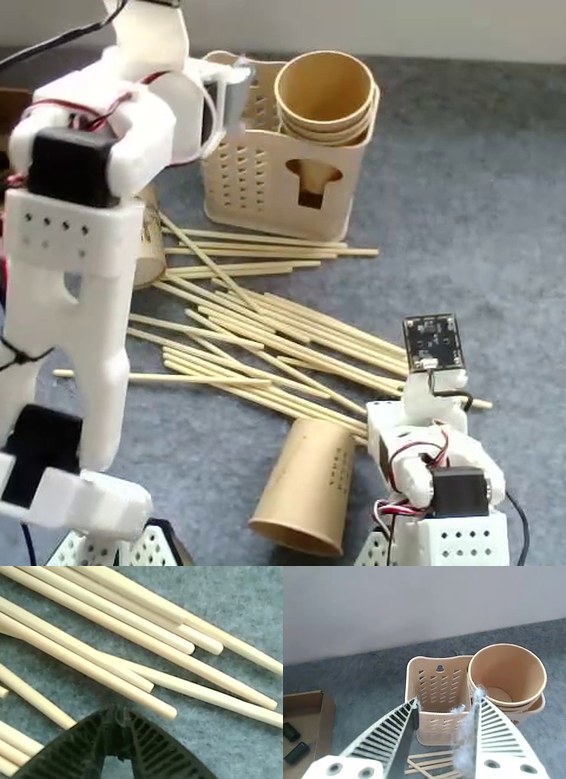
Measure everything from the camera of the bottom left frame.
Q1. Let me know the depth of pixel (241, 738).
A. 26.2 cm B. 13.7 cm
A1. B.

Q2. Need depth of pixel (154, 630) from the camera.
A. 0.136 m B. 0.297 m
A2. A.

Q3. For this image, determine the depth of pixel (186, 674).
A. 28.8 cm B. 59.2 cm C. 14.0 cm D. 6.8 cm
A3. C.

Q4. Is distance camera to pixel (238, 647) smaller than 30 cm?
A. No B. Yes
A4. B.

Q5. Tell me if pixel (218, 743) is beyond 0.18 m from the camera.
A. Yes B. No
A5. B.

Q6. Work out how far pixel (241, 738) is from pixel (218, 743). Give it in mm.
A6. 10 mm

